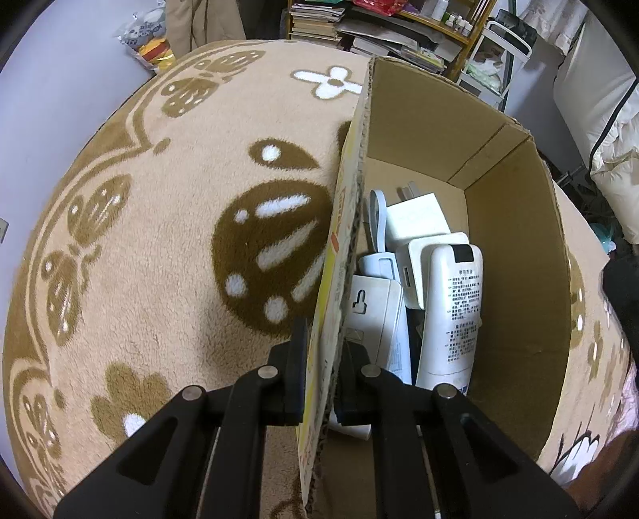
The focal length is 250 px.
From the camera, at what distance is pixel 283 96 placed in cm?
23.8

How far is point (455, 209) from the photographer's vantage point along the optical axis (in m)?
0.216

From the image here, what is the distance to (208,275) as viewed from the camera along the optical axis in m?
0.173

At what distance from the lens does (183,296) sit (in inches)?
6.57

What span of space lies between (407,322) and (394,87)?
0.164 meters

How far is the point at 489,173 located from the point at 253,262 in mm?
229

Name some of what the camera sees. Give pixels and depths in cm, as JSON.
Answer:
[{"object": "flat white adapter", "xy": [373, 315], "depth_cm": 14.7}, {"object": "white remote control", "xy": [453, 315], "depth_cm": 12.5}, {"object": "cardboard box", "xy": [515, 247], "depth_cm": 14.8}, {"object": "white square charger", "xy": [417, 217], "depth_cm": 17.3}]

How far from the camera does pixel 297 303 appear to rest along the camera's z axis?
176 mm

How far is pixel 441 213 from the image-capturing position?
17.6cm

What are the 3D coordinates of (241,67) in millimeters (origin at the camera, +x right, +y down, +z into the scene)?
(-108, -281, 264)

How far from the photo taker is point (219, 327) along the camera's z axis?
0.164 meters

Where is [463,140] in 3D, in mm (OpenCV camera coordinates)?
(123, -101, 162)

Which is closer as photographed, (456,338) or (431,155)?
(456,338)

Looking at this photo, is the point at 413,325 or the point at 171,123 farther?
the point at 171,123

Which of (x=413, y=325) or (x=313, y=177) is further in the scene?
(x=313, y=177)

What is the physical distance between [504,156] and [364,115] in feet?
0.517

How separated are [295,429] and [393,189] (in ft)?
0.705

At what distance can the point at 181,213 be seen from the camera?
0.185m
